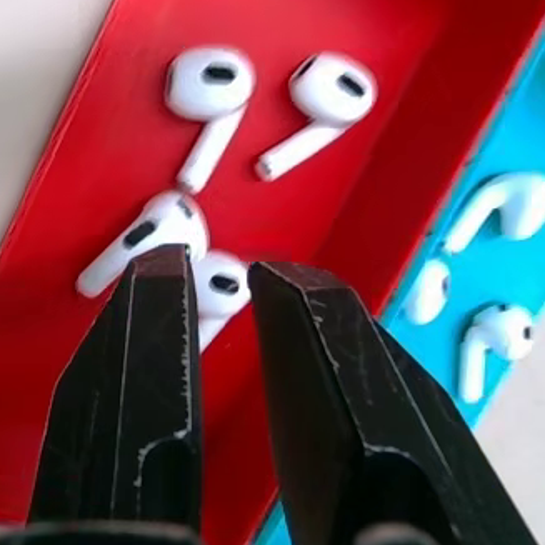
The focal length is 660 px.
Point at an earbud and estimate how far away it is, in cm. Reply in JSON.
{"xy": [172, 219], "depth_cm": 14.1}
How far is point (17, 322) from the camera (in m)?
0.15
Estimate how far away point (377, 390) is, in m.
0.07
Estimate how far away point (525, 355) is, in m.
0.19
